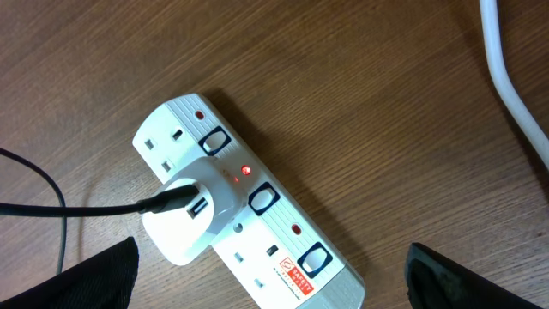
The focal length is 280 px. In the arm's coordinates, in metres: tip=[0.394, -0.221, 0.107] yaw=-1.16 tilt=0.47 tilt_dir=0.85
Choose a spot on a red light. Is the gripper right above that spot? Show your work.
Red light: pixel (246, 170)
Where the gripper would land: (305, 200)
Error right in the picture ≈ -0.040 m
Error up in the picture ≈ 0.023 m
Picture right, in the arm's axes = (cos(yaw), sin(yaw)) = (cos(-1.16), sin(-1.16)) = (0.399, -0.917)
Picture up, in the arm's axes = (-sin(yaw), cos(yaw)) = (0.917, 0.399)
Move = error right × picture right + error up × picture up = -0.040 × (0.399, -0.917) + 0.023 × (0.917, 0.399) = (0.005, 0.046) m
Goal = tip + move = (0.394, -0.221) + (0.005, 0.046) = (0.399, -0.175) m
Distance to move = √(0.005² + 0.046²) = 0.046 m
Lined up (within 0.02 m)? 0.046 ≥ 0.02, so no
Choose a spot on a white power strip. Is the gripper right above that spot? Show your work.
White power strip: pixel (292, 270)
Where the gripper would land: (305, 200)
Error right in the picture ≈ -0.006 m
Error up in the picture ≈ -0.044 m
Picture right, in the arm's axes = (cos(yaw), sin(yaw)) = (cos(-1.16), sin(-1.16)) = (0.399, -0.917)
Picture up, in the arm's axes = (-sin(yaw), cos(yaw)) = (0.917, 0.399)
Move = error right × picture right + error up × picture up = -0.006 × (0.399, -0.917) + (-0.044) × (0.917, 0.399) = (-0.043, -0.012) m
Goal = tip + move = (0.394, -0.221) + (-0.043, -0.012) = (0.351, -0.233) m
Distance to move = √((-0.043)² + (-0.012)²) = 0.045 m
Lined up (within 0.02 m)? 0.045 ≥ 0.02, so no
